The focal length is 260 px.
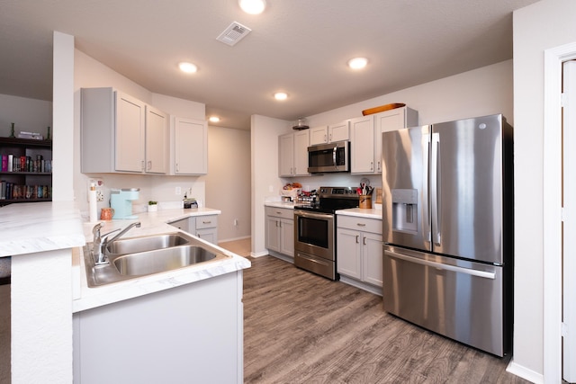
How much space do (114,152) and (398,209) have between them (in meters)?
2.63

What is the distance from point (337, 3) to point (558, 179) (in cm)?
176

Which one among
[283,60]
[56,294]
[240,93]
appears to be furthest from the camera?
[240,93]

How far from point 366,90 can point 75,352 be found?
350 cm

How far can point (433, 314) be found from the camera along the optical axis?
2164mm

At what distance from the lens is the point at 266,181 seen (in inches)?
180

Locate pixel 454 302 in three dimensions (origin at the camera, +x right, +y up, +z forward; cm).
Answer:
(130, -86, 204)

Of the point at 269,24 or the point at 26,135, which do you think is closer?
the point at 269,24

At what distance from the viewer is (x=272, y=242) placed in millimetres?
4383

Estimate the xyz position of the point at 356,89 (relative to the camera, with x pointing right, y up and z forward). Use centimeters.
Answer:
(86, 129, 330)

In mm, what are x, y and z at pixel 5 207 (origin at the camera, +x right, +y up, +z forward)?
(-1467, -80, 1369)

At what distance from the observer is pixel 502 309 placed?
185 centimetres

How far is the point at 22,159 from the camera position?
3.66 metres

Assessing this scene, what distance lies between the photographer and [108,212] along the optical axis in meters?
2.59

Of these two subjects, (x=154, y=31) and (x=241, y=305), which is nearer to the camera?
(x=241, y=305)

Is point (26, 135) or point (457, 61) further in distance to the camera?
point (26, 135)

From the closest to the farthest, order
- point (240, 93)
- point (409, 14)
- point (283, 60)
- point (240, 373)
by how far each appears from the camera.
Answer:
point (240, 373), point (409, 14), point (283, 60), point (240, 93)

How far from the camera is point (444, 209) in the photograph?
2.06m

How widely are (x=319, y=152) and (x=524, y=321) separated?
2850mm

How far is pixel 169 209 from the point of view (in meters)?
3.56

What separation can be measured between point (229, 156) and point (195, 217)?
8.86 feet

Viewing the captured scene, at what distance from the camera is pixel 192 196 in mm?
3883

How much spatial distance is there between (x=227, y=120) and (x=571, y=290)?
4.77 meters
